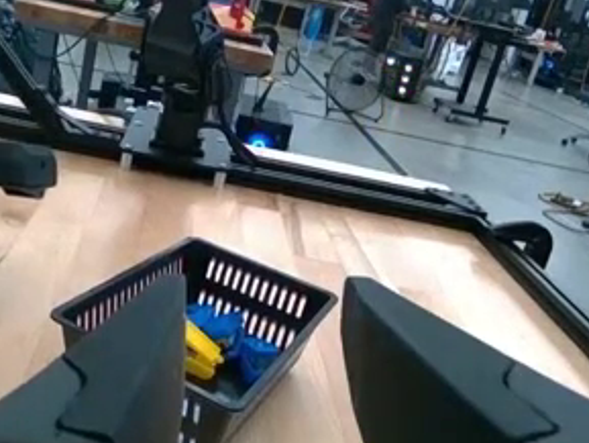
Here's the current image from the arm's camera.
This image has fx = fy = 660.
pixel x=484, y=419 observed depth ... 6.7 centimeters.
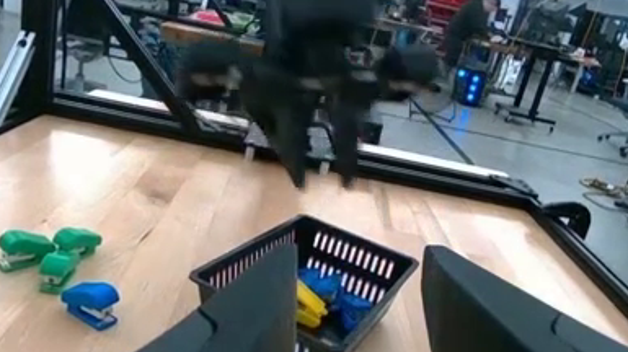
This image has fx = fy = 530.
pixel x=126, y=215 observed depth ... 50.9 centimeters.
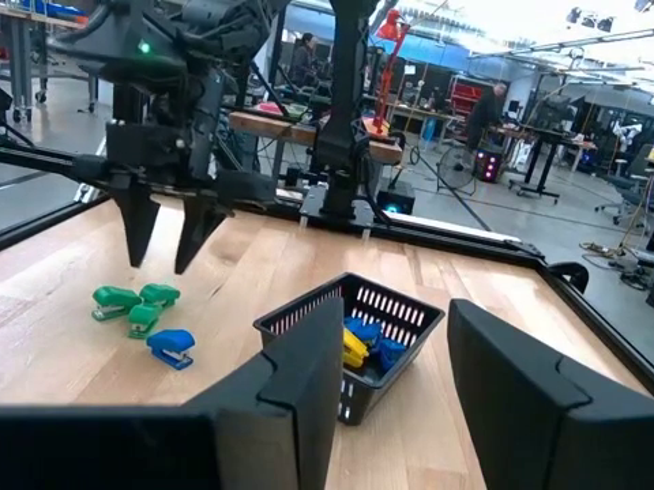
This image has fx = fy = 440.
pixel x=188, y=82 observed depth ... 40.2 centimeters.
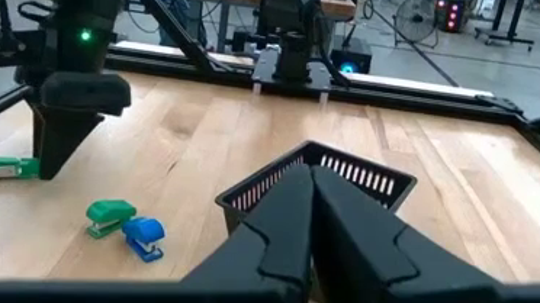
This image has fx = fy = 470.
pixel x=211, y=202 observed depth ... 44.6 centimeters.
